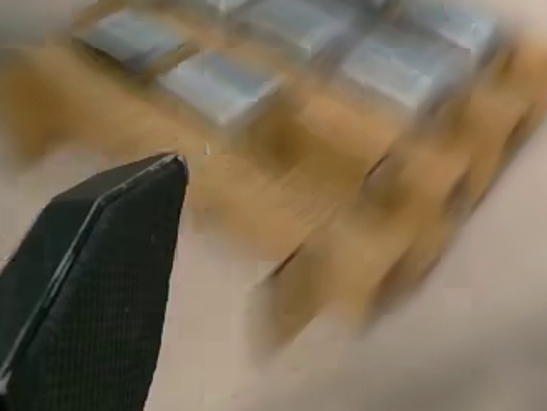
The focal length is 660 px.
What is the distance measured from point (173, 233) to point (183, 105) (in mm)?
149

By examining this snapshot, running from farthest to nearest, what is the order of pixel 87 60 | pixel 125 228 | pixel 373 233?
1. pixel 87 60
2. pixel 373 233
3. pixel 125 228

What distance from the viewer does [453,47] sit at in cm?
25.4

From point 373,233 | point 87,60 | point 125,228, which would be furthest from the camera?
point 87,60

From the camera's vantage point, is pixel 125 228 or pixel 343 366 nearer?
pixel 125 228

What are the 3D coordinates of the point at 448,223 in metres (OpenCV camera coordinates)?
(0.060, 0.006, 0.226)

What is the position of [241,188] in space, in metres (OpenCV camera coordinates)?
(-0.011, -0.006, 0.233)

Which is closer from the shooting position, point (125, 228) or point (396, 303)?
point (125, 228)

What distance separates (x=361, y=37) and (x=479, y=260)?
97mm

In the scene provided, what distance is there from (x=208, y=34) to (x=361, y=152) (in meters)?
0.084

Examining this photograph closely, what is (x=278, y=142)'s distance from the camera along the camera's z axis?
0.770 feet

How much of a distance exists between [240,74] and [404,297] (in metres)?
0.101

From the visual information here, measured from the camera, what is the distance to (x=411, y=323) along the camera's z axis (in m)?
0.220

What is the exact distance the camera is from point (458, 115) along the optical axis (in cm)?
23.6

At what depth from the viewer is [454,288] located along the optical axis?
0.742ft

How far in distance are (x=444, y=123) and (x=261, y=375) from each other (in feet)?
0.346

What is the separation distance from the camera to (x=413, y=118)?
0.233 metres

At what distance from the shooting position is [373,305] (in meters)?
0.220

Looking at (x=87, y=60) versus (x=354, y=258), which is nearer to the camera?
(x=354, y=258)

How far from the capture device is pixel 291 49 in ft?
0.856

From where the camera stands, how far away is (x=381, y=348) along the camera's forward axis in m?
0.216

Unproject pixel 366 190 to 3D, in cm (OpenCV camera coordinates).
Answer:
(3.0, -0.5, 21.4)

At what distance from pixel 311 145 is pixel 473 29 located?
86 millimetres
